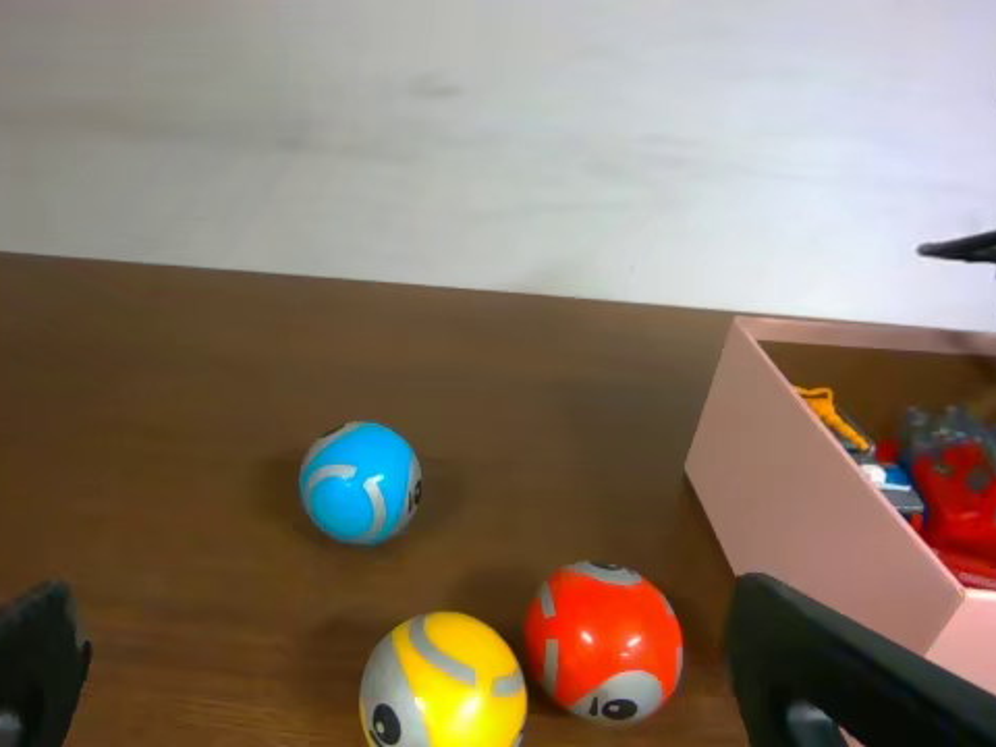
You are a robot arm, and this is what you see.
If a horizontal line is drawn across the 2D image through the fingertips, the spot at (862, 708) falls below it.
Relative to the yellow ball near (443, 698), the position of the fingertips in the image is higher.
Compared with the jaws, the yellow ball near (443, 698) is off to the right.
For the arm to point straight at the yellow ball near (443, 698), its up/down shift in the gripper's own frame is 118mm down.
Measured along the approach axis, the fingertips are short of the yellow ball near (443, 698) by 79mm.
